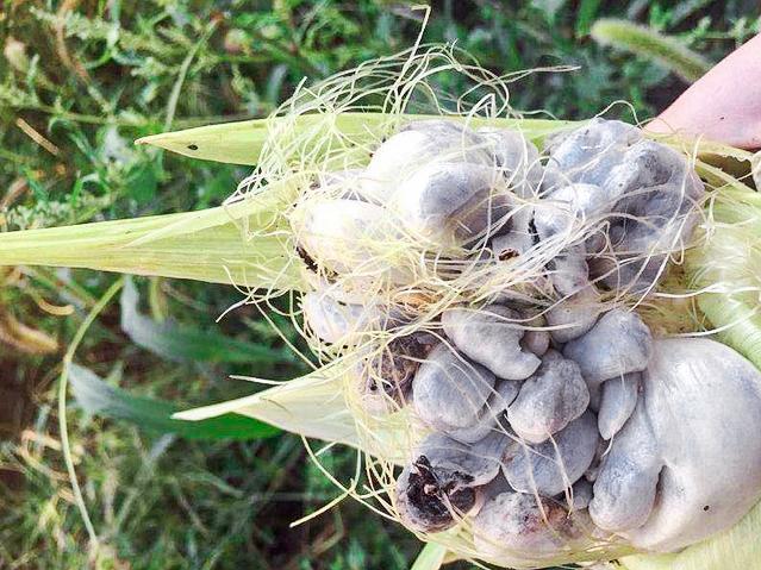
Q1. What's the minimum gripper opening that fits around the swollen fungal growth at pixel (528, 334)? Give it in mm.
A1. 86 millimetres, roughly.

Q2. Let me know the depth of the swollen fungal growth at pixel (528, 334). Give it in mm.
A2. Maybe 277 millimetres.

